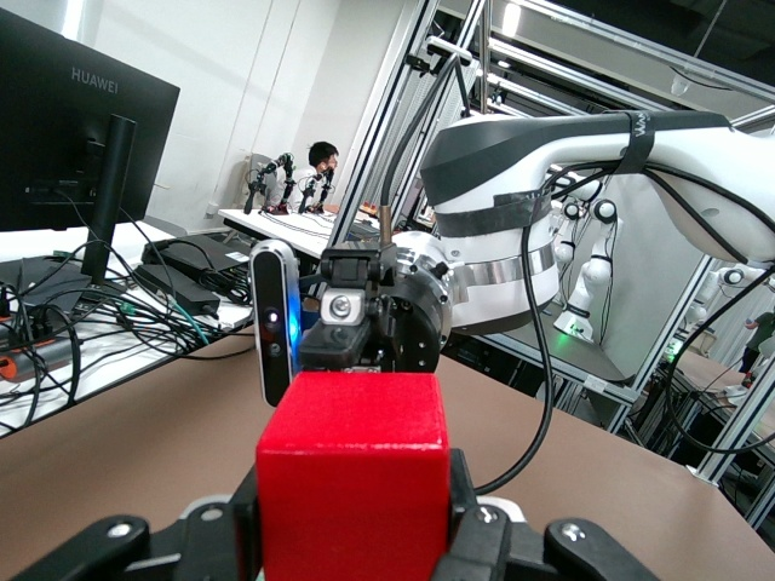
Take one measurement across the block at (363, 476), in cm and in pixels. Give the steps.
Real span ≈ 4.7 cm
Endpoints: (256, 476), (449, 476)
Apparent span = 449 - 256 = 193 px
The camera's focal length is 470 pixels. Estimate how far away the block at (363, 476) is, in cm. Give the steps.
Depth = focal length · real span / apparent span = 470 · 4.7 / 193 = 11.4 cm
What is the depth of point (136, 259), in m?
1.157
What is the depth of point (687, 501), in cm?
108.3
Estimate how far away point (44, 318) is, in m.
0.675
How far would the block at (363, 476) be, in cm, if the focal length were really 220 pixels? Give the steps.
Depth = focal length · real span / apparent span = 220 · 4.7 / 193 = 5.4 cm
